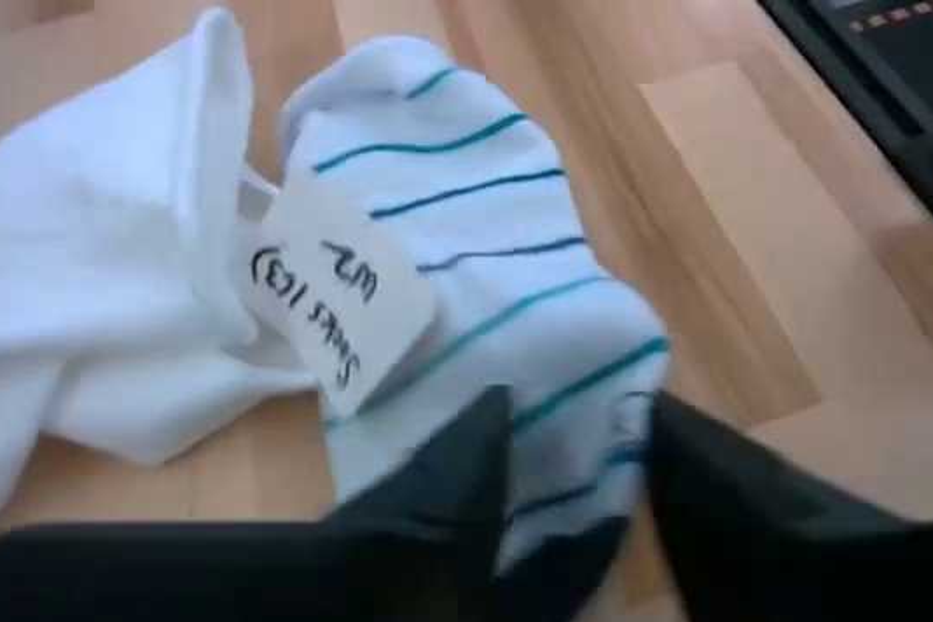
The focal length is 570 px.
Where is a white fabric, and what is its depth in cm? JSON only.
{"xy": [116, 357], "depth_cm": 11.7}
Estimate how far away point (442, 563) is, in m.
0.063
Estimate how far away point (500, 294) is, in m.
0.110
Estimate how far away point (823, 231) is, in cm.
14.9
